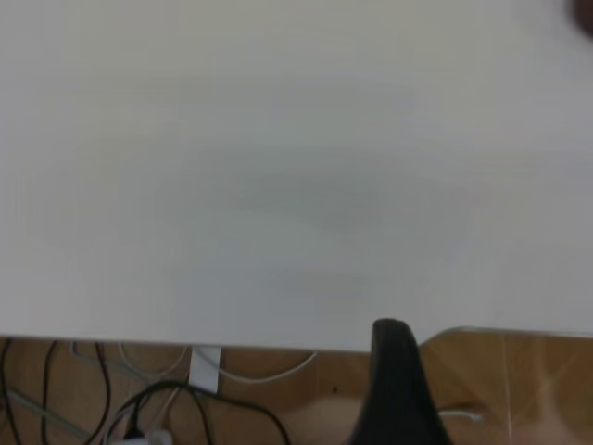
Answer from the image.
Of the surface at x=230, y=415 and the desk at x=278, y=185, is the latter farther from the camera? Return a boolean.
False
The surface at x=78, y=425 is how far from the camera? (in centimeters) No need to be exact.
Estimated at 134cm.
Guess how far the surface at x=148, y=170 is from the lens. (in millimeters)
The camera is 509mm from the surface at x=148, y=170.
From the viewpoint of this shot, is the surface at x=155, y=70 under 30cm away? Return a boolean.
False
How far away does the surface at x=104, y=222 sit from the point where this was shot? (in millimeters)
491mm from the camera.
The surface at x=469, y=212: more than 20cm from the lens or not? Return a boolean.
True
